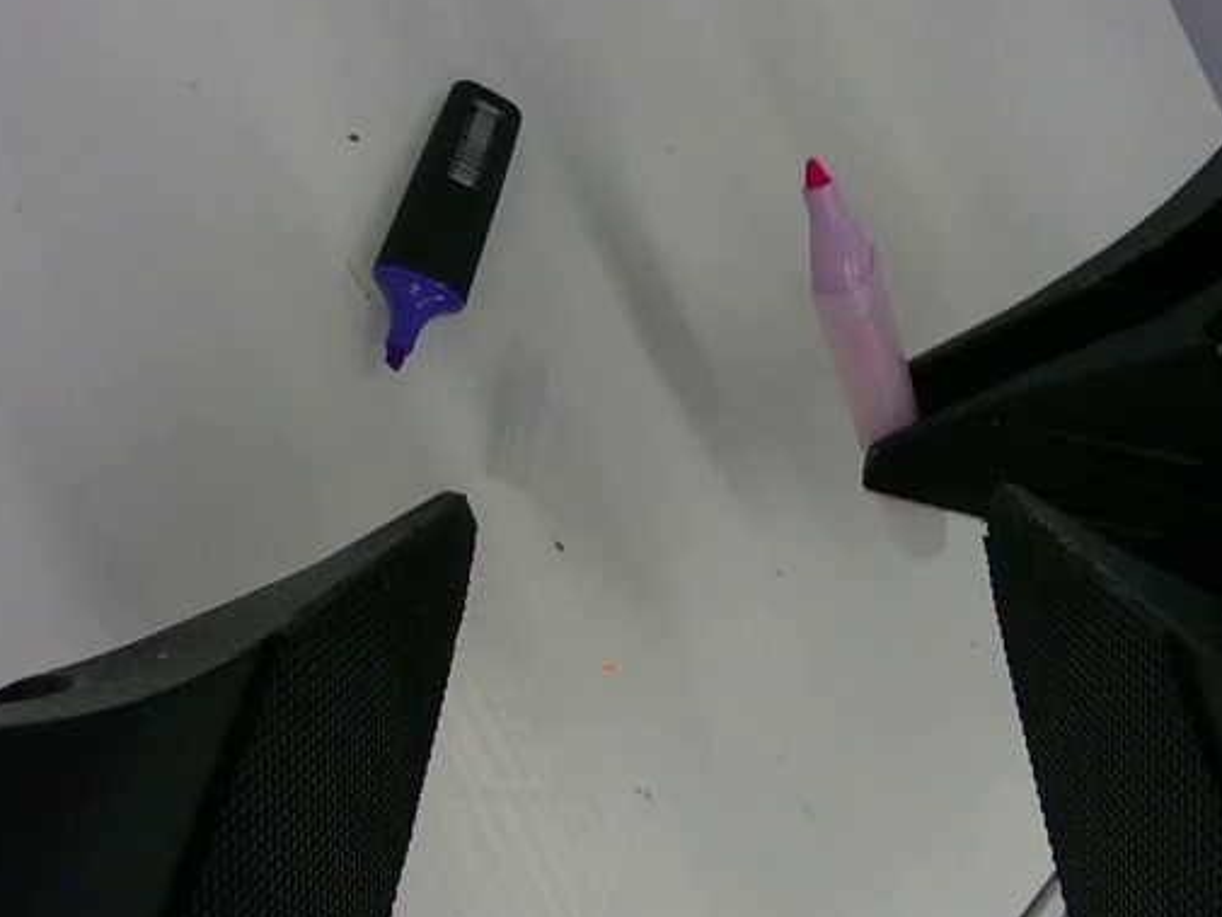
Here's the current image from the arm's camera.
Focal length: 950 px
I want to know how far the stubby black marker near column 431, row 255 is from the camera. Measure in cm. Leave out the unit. 27.0
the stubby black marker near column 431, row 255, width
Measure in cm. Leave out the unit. 2.5
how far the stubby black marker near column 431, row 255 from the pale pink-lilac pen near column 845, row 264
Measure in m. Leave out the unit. 0.137
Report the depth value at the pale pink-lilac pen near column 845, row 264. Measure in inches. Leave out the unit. 7.3
